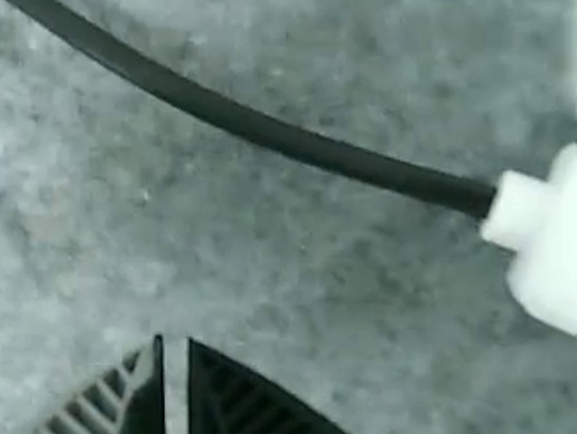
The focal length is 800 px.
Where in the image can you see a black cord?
(177, 82)

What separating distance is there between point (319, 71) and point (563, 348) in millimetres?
65

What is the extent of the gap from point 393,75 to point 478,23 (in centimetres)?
1.6

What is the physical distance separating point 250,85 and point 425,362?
60mm

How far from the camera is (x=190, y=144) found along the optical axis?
15.0cm

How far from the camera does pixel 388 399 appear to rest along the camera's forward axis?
14.5cm

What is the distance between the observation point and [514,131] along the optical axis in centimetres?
14.0

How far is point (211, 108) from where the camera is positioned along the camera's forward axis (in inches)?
5.85

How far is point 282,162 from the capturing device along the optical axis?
5.80 inches

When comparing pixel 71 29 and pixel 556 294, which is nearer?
pixel 556 294

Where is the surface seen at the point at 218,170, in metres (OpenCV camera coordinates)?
(-0.013, -0.009, 0.150)

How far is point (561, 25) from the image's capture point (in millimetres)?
138

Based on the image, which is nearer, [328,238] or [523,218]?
[523,218]

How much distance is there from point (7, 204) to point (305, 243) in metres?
0.060

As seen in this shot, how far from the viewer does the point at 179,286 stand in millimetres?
152

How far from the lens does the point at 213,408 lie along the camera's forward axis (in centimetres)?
11.4

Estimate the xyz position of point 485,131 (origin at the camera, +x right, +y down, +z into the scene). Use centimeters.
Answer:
(3.4, -1.5, 14.1)
